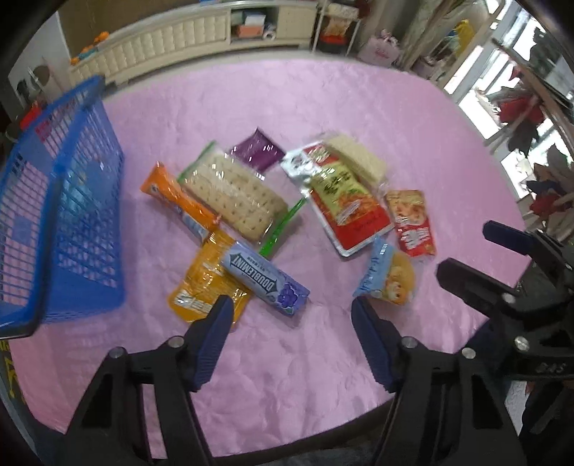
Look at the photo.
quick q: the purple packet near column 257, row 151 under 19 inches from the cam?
Yes.
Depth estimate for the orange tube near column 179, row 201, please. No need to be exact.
7 inches.
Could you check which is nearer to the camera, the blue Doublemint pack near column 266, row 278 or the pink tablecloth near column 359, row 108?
The blue Doublemint pack.
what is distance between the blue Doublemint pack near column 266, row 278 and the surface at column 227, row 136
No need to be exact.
7 inches.
